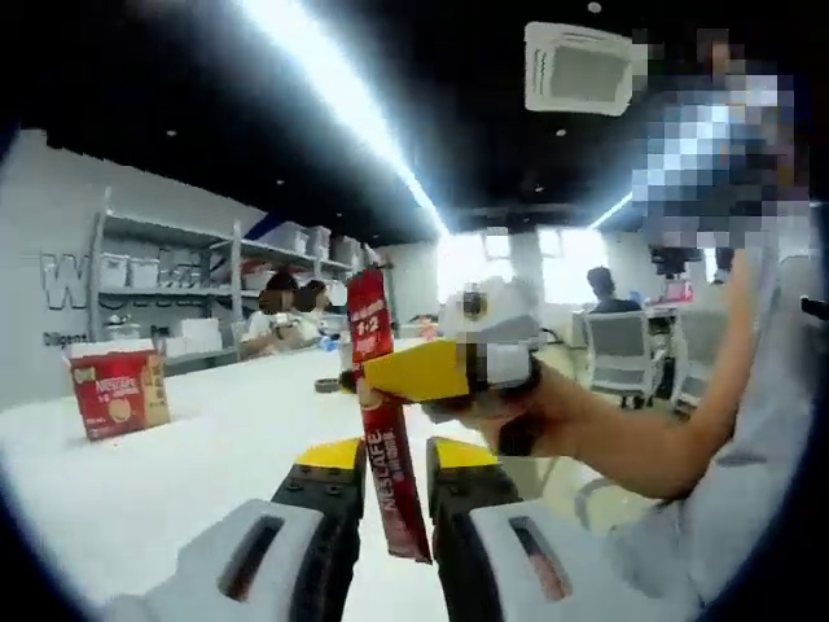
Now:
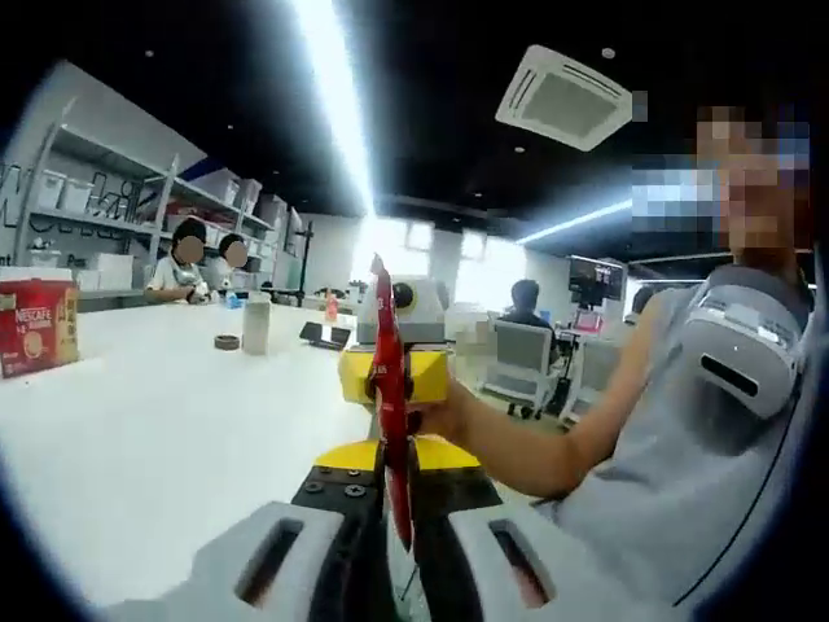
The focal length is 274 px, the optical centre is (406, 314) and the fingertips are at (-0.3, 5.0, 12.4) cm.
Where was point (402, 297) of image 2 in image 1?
[474, 305]
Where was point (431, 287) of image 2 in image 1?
[507, 289]
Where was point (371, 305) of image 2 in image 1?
[449, 319]
